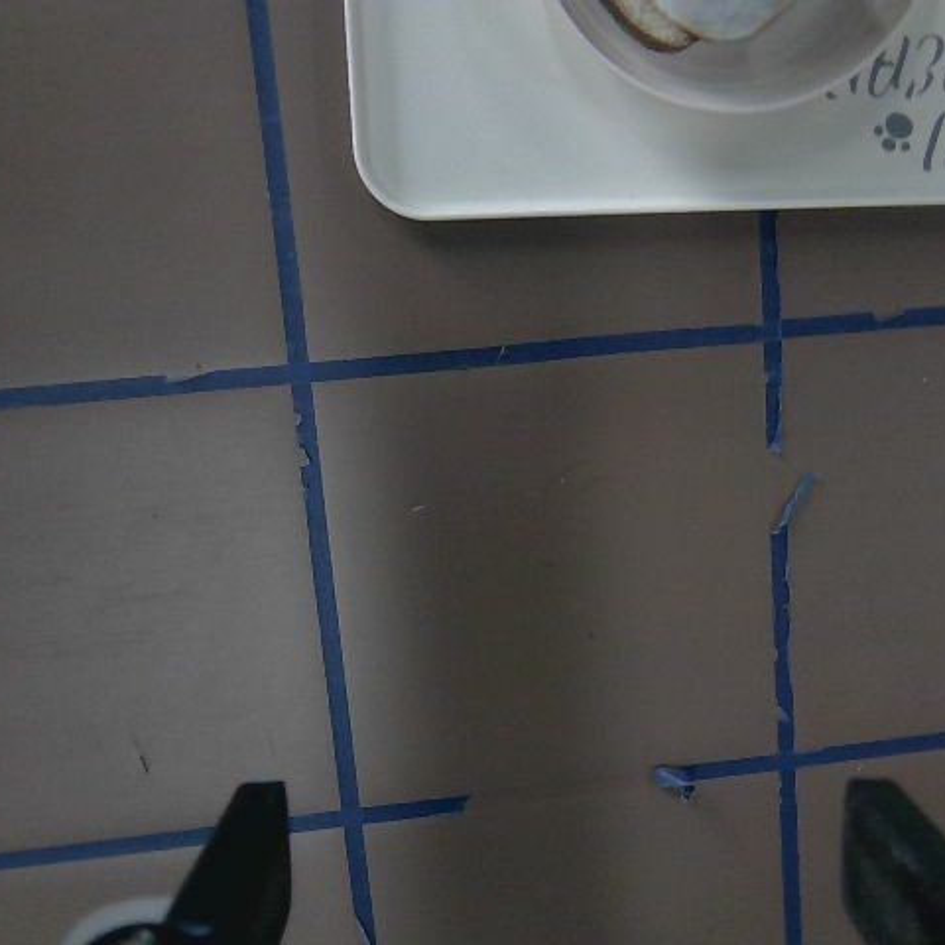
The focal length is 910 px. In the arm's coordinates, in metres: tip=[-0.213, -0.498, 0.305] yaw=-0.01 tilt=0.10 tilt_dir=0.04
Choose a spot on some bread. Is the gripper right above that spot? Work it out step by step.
Bread: at (664, 34)
Spot straight below the gripper: (454, 524)
Offset right in the image ≈ 0.106 m
Offset up in the image ≈ 0.236 m
Image right, in the arm's axes = (cos(yaw), sin(yaw)) = (cos(-0.01), sin(-0.01)) = (1.000, -0.010)
Image up, in the arm's axes = (-sin(yaw), cos(yaw)) = (0.010, 1.000)
Move = offset right × image right + offset up × image up = 0.106 × (1.000, -0.010) + 0.236 × (0.010, 1.000) = (0.108, 0.235) m
New position = tip + move = (-0.213, -0.498) + (0.108, 0.235) = (-0.105, -0.263) m
Length of the move = √(0.108² + 0.235²) = 0.259 m
Lined up (within 0.02 m)? 0.259 ≥ 0.02, so no
